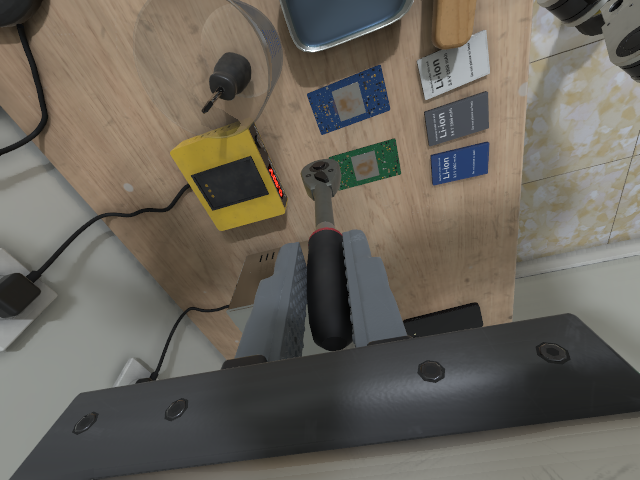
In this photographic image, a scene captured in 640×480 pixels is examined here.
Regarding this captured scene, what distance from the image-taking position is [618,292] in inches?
53.42

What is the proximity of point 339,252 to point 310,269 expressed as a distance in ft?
0.055

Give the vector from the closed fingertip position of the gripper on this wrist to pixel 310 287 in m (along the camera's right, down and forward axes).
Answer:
(-0.007, 0.014, -0.017)

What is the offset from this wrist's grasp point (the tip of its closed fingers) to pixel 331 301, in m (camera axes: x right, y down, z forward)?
(0.002, 0.018, -0.029)

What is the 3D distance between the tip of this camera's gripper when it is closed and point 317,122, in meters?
0.275

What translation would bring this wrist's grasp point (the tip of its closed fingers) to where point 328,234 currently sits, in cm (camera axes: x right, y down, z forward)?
(0.2, -1.0, 0.7)

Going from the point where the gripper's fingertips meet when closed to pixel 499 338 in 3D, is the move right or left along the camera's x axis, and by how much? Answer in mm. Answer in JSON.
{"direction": "right", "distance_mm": 32}

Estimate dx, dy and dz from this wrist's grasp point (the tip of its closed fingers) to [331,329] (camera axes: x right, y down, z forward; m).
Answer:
(0.002, 0.028, -0.036)

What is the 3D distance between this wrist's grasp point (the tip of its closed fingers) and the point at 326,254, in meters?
0.007

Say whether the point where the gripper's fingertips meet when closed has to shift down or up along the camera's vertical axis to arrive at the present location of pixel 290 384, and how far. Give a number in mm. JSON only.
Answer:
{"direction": "down", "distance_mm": 22}

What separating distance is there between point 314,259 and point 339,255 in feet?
0.040

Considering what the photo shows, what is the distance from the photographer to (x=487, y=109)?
362 millimetres

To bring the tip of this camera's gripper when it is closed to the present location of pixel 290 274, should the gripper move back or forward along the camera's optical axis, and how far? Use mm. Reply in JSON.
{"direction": "back", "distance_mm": 30}

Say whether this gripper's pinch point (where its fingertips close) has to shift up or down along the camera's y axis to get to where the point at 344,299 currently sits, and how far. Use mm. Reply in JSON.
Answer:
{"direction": "down", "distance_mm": 18}

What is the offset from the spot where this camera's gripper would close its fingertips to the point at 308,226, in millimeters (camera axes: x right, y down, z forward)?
(-21, -28, 323)

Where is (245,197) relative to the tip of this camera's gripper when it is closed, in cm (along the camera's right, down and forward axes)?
(-10.1, -6.3, 25.0)

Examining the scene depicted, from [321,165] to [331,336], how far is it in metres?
0.148

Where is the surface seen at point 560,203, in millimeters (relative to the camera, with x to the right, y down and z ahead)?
(1126, -171, 1420)

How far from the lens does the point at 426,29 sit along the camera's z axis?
0.321 m

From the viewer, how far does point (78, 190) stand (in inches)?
17.67
